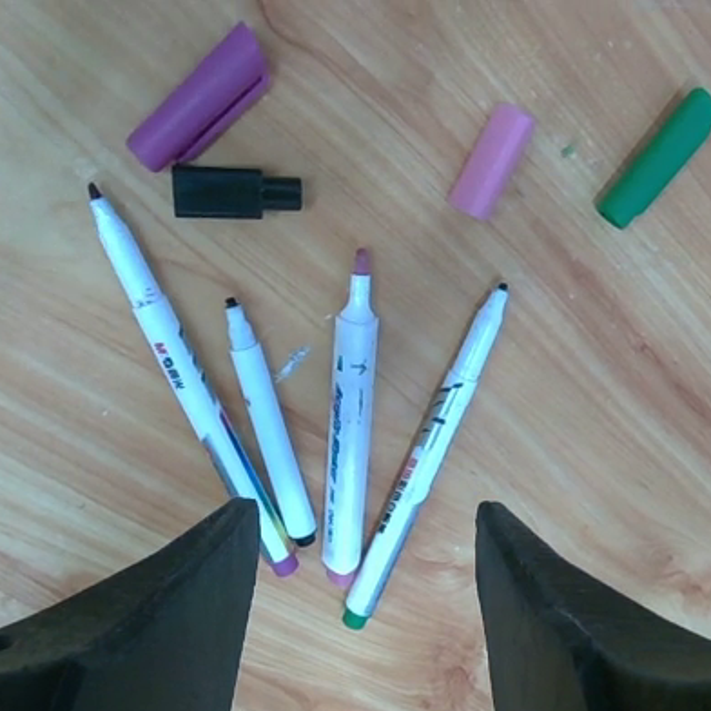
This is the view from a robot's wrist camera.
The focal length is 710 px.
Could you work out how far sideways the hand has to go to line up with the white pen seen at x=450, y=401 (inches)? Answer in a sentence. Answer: The lateral offset of the white pen seen at x=450, y=401 from the gripper fingertips is 0.9 inches right.
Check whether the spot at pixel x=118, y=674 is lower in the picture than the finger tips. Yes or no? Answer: Yes.
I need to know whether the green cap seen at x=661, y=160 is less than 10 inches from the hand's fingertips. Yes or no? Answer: yes
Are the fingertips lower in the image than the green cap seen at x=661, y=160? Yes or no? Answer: Yes.
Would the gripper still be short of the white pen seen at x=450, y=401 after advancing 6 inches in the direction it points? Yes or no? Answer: no
